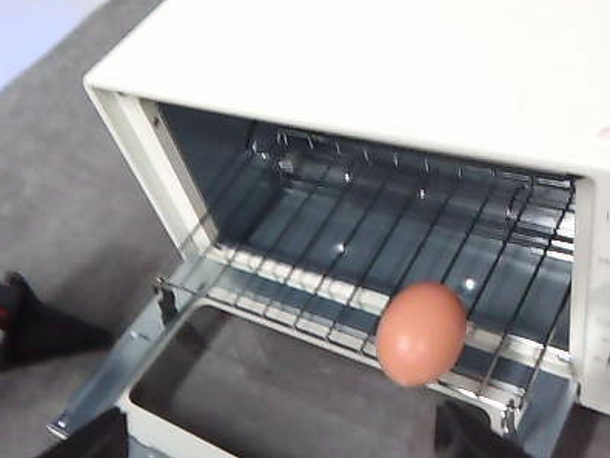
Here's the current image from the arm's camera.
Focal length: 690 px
Query: Planning a pinch grasp on the egg: how wide is it, in cm? Format: JSON
Result: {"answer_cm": 4.7}
